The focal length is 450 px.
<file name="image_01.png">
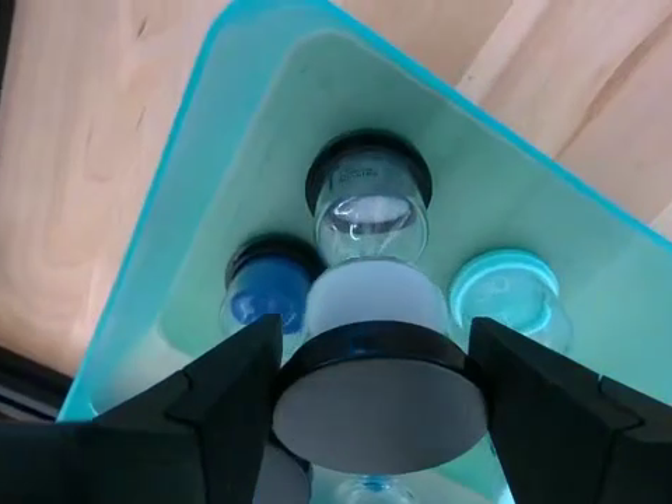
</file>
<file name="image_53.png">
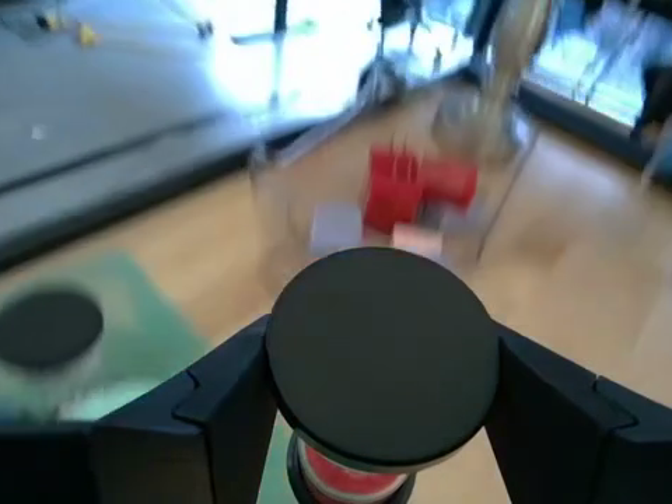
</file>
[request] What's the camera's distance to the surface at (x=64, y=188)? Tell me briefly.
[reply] Looks like 162.3 centimetres.
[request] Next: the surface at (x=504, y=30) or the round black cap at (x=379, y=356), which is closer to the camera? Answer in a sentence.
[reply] It's the round black cap at (x=379, y=356).
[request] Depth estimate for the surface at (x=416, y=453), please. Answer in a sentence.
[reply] I'd say 7.9 centimetres.
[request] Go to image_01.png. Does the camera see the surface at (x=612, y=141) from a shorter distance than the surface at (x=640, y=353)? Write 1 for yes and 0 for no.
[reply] 1
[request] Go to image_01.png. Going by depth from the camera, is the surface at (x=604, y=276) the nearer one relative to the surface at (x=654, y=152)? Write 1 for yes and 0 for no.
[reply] 0
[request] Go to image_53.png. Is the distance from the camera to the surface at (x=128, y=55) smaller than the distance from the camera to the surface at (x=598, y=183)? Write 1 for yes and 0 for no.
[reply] 0
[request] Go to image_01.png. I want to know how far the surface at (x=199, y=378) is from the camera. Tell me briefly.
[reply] Looks like 7.1 centimetres.
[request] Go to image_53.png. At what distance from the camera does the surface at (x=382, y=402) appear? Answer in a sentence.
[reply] I'd estimate 8.3 centimetres.
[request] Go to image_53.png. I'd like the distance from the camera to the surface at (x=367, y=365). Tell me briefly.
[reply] 8.7 centimetres.
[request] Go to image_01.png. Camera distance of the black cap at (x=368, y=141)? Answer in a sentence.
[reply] It's roughly 16.2 centimetres from the lens.
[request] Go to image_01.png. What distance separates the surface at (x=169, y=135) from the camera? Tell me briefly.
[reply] 16.8 centimetres, roughly.
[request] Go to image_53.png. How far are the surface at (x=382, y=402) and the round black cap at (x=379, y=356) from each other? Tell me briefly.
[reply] Estimated: 0.9 centimetres.
